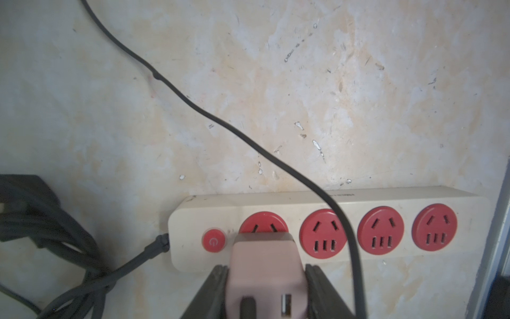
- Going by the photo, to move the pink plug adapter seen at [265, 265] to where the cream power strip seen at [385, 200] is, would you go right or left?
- right
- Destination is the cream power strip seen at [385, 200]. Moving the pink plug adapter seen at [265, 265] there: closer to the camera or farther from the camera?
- farther
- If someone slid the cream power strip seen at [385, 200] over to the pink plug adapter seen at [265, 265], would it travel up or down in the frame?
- down
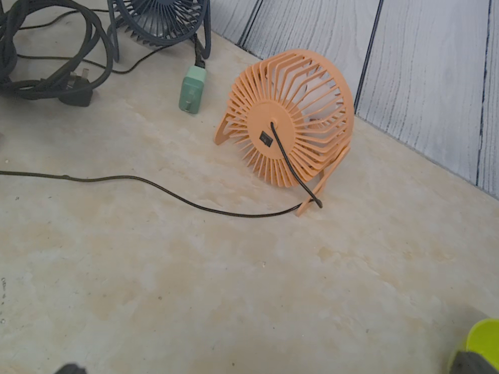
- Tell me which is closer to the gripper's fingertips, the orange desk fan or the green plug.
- the orange desk fan
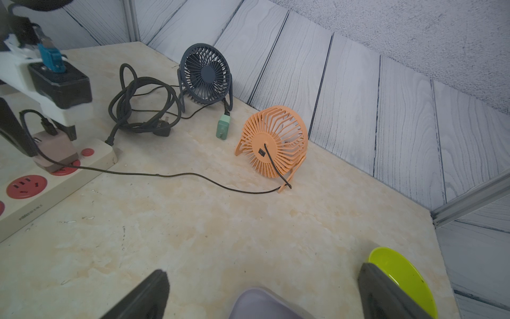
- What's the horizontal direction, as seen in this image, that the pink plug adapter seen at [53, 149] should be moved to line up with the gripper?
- right
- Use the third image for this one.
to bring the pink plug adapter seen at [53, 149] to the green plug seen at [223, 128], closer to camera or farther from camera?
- farther
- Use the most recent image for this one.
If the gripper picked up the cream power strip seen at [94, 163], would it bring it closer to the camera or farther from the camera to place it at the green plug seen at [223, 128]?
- farther
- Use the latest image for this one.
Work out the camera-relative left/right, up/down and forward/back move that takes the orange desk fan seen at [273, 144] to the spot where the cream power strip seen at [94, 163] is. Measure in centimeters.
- 29.3 cm to the left, 3.5 cm down, 5.6 cm back
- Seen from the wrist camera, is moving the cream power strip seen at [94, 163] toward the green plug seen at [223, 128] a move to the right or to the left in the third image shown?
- right
